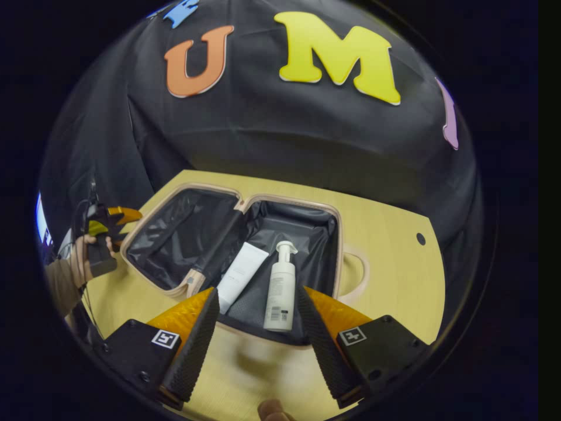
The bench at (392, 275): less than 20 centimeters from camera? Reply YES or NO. NO
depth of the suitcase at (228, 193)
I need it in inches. 19.4 inches, roughly.
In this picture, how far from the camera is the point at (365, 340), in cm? Roughly 6.4 centimeters from the viewpoint.
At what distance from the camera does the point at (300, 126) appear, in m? Roughly 0.584 meters.
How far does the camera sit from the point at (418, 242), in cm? It's 46.6 centimeters away.
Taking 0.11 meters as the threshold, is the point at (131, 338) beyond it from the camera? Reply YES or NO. NO
